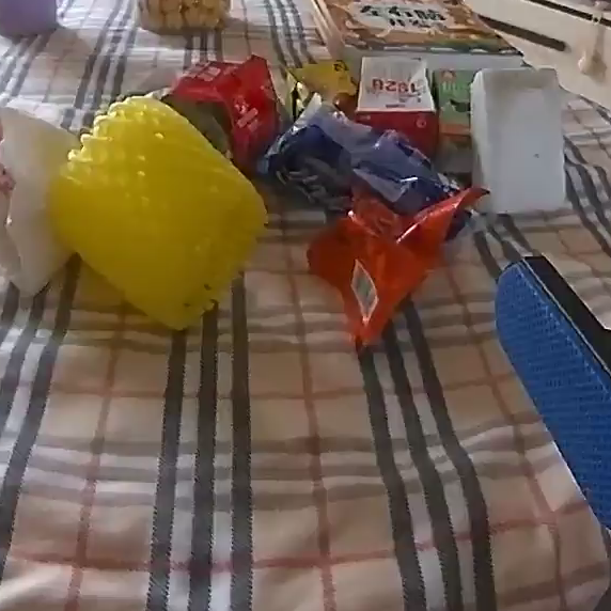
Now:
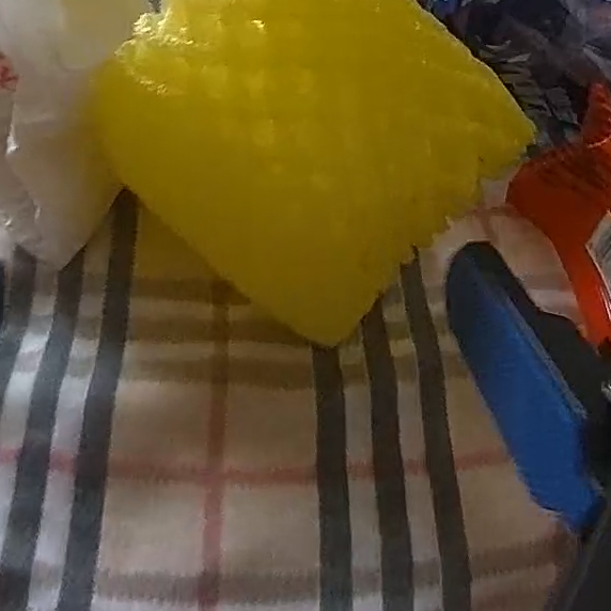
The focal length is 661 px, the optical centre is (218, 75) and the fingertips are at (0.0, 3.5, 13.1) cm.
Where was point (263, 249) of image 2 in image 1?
[134, 276]
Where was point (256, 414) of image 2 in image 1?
[135, 365]
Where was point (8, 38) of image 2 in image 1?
[9, 164]
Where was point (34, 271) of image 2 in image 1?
[18, 297]
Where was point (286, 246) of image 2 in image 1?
[143, 262]
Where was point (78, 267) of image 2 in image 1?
[44, 295]
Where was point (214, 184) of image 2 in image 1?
[107, 231]
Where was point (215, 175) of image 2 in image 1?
[107, 227]
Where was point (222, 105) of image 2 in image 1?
[107, 192]
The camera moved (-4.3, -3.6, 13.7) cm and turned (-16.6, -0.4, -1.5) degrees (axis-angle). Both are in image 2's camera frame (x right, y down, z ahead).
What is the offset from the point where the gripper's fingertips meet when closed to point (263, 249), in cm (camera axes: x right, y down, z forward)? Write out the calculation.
Same point in image 1: (134, 276)
Lens distortion: small
Without the rotation = (134, 276) rotated by (16.6, 0.4, 1.5) degrees = (140, 76)
Disparity in y = 76 - 249 = -173 px
Pixels from centre = 76 - 75 = 1 px
Depth = (focal length * move down - pixels from centre * move ahead) / disparity = (661 * (-3.6) - 1 * 13.7) / (-173) = (-2379.6 - 13.7) / (-173) = -2393.3 / (-173) = 13.8 cm
Right of the camera = (x - centre x) * depth / focal length = (263 - 218) * 13.8 / 661 = 0.9 cm
Down from the camera = (y - centre y) * depth / focal length = (249 - 75) * 13.8 / 661 = 3.6 cm
Offset = (right, down, depth) - fingertips = (0.9, 3.6, 13.8) - (0.0, 3.5, 13.1) = (0.9, 0.1, 0.7) cm
Would the fingertips close on that exact spot? maybe
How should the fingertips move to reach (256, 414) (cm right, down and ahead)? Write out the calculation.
Same point in image 1: (135, 365)
Lens distortion: large, but it mostly cancels out here
Without the rotation = (135, 365) rotated by (16.6, 0.4, 1.5) degrees = (141, 155)
Disparity in y = 155 - 414 = -259 px
Pixels from centre = 155 - 75 = 80 px
Depth = (focal length * move down - pixels from centre * move ahead) / disparity = (661 * (-3.6) - 80 * 13.7) / (-259) = (-2379.6 - 1096) / (-259) = -3475.6 / (-259) = 13.4 cm
Right of the camera ~ 0.9 cm
Down from the camera ~ 7.6 cm
Offset = (right, down, depth) - fingertips = (0.9, 7.6, 13.4) - (0.0, 3.5, 13.1) = (0.9, 4.1, 0.3) cm
Would the fingertips close on that exact spot? no
